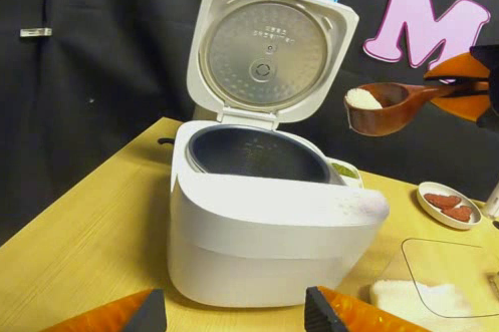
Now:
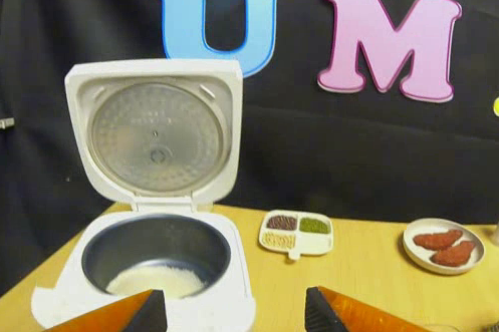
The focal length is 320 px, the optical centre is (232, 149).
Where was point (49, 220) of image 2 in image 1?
[65, 141]
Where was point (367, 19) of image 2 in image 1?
[416, 6]
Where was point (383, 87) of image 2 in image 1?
[414, 64]
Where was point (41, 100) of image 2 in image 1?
[86, 16]
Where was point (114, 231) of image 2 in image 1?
[211, 133]
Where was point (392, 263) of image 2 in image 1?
[408, 210]
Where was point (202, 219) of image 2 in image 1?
[289, 136]
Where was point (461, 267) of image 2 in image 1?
[465, 223]
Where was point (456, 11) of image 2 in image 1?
[485, 17]
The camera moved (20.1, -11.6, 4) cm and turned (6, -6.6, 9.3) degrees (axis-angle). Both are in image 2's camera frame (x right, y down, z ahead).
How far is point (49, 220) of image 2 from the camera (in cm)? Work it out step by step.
Same point in image 1: (65, 141)
Lens distortion: too large to triangulate
Depth ~ 95.1 cm
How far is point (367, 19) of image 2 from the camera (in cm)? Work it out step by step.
Same point in image 1: (416, 6)
Lens distortion: too large to triangulate
Depth ~ 66.9 cm
